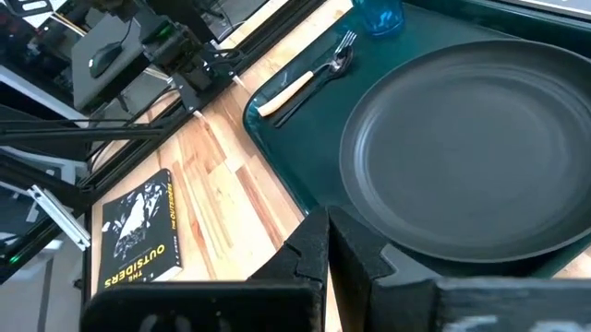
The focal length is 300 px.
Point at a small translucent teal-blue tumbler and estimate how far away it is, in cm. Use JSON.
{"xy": [379, 19], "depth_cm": 45.9}
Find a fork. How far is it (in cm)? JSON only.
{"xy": [273, 104], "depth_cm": 50.4}
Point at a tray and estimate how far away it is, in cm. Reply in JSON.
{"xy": [298, 147], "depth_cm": 44.4}
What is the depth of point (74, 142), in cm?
55.1
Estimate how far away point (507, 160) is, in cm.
29.1
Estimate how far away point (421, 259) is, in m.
0.29
